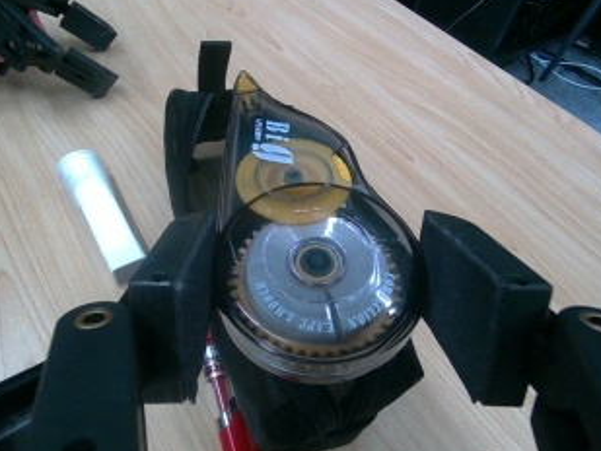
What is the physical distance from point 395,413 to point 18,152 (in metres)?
0.288

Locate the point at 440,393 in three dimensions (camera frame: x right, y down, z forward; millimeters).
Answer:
(72, 87, 222)

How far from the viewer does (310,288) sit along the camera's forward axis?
9.0 cm

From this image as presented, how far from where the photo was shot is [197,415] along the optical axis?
0.641 feet

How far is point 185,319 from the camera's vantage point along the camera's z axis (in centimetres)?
7.2

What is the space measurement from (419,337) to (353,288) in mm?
166

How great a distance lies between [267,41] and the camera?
417mm

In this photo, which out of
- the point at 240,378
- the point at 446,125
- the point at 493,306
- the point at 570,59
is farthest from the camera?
the point at 570,59

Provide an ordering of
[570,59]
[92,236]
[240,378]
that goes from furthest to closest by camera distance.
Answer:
[570,59]
[92,236]
[240,378]

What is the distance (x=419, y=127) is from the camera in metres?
0.364

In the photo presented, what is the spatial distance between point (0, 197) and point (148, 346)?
9.72 inches

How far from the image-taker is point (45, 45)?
10.81 inches

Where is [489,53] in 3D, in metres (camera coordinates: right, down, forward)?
(0.657, -0.602, 1.510)

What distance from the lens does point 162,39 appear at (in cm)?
39.2

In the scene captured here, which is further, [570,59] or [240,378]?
[570,59]

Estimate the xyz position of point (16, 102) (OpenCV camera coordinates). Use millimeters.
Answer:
(-217, -95, 309)

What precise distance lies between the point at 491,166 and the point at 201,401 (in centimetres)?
27.9

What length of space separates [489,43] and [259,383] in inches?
63.55

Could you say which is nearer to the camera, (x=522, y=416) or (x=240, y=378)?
(x=240, y=378)

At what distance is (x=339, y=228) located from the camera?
3.75 inches

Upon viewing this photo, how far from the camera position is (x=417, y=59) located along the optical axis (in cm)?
43.6

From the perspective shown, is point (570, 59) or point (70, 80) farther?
point (570, 59)
